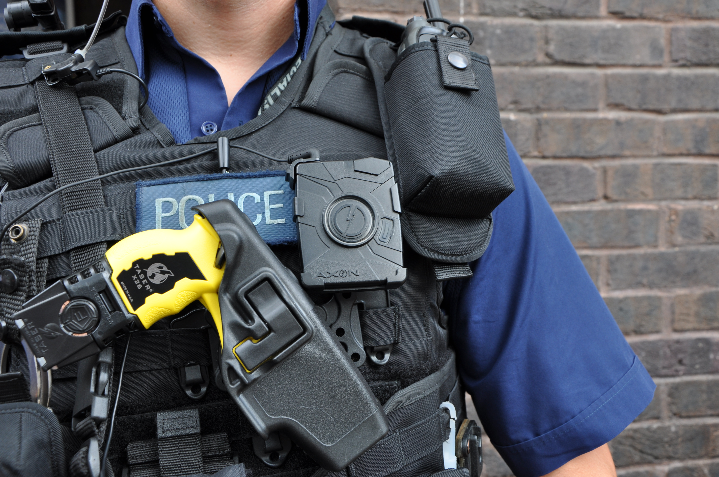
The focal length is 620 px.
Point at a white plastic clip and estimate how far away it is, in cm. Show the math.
Location: (451, 440)
Endpoints: (450, 402), (450, 468)
Apparent size = 468 - 402 = 66 px
Real size ≈ 4.8 cm
Distance from the camera = focal length · real size / apparent size = 620 · 4.8 / 66 = 45.1 cm
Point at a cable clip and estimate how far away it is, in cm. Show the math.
Location: (71, 70)
Endpoints: (42, 73), (99, 67)
Apparent size = √((99 - 42)² + (73 - 67)²) = 57 px
Real size ≈ 4.0 cm
Distance from the camera = focal length · real size / apparent size = 620 · 4.0 / 57 = 43.5 cm
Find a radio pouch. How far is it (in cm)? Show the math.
Location: (441, 144)
Endpoints: (422, 43), (469, 274)
Apparent size = √((469 - 422)² + (274 - 43)²) = 236 px
Real size ≈ 16.4 cm
Distance from the camera = focal length · real size / apparent size = 620 · 16.4 / 236 = 43.1 cm
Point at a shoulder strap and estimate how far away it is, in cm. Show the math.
Location: (70, 158)
Endpoints: (39, 59), (93, 261)
Apparent size = √((93 - 39)² + (261 - 59)²) = 209 px
Real size ≈ 14.2 cm
Distance from the camera = focal length · real size / apparent size = 620 · 14.2 / 209 = 42.1 cm
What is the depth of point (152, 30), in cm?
49.6
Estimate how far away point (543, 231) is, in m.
0.48
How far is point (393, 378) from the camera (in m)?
0.43
